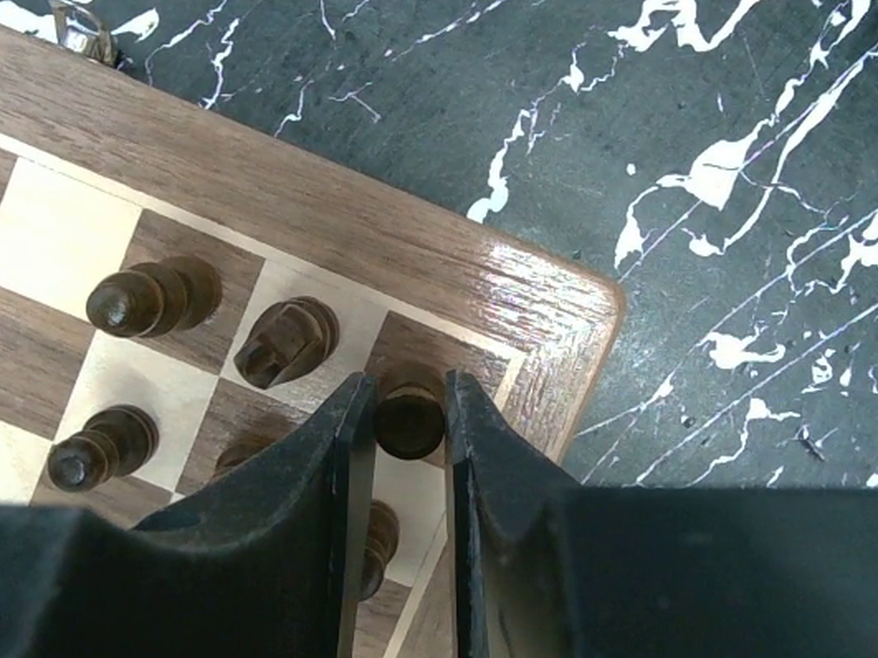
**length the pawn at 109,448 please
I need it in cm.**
2.5 cm

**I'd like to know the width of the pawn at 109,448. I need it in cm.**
1.3 cm

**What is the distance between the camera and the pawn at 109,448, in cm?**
14.9 cm

